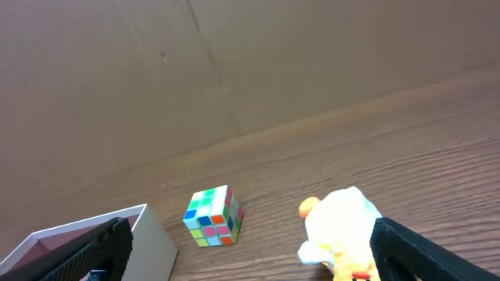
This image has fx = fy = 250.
Operator: Is the small pastel puzzle cube more than 20 centimetres wide, edge to edge?
Robot: No
Operator: What distance is the small pastel puzzle cube from the camera at, in centimeters? Roughly is fine. Don't use digits.
Robot: Thirty-two centimetres
